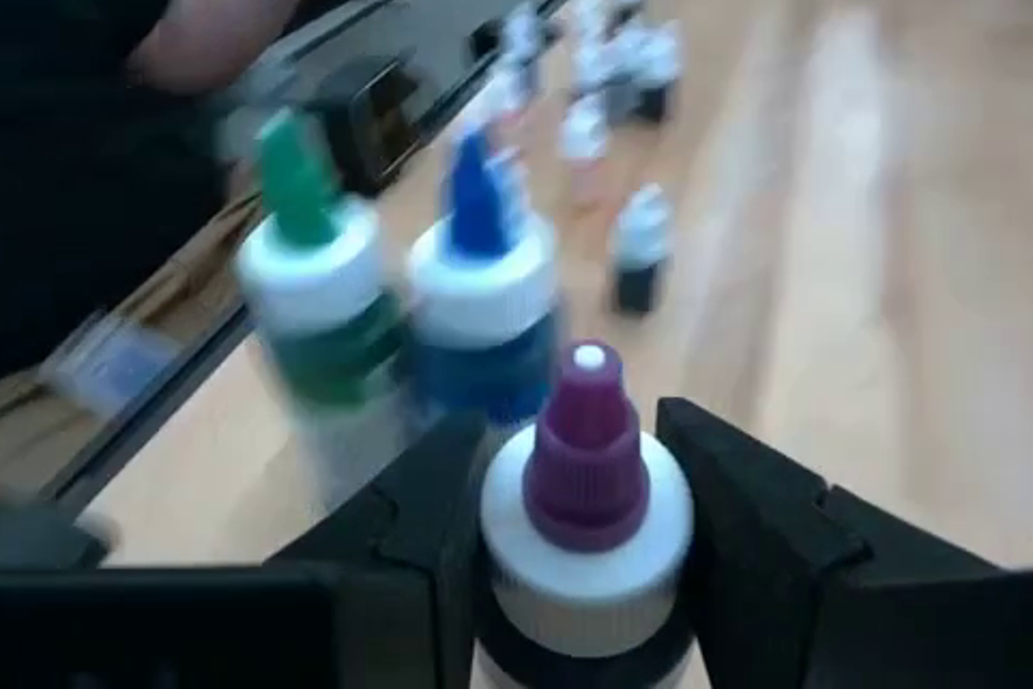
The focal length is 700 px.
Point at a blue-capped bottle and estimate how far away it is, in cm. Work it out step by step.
Location: (482, 260)
Edges: (411, 280), (555, 276)
Size in pixels = √((555 − 411)² + (280 − 276)²) = 144 px
True size ≈ 2.9 cm
Distance from the camera = focal length × true size ÷ size in pixels = 700 × 2.9 ÷ 144 = 14.1 cm
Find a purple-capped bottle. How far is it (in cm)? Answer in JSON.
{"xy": [585, 507], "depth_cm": 7.7}
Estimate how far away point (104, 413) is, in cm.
50.3
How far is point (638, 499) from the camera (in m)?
0.079
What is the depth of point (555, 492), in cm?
7.8
